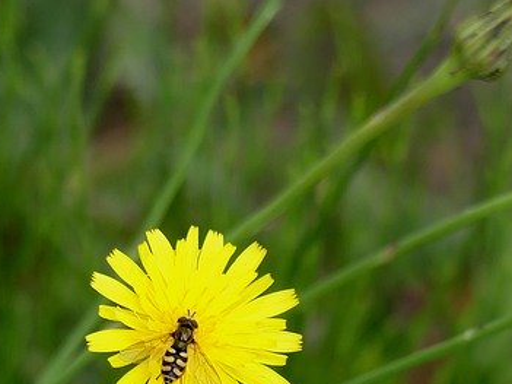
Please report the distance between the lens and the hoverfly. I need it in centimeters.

26.7

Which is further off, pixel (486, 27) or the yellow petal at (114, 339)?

pixel (486, 27)

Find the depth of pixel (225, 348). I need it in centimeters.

26.9

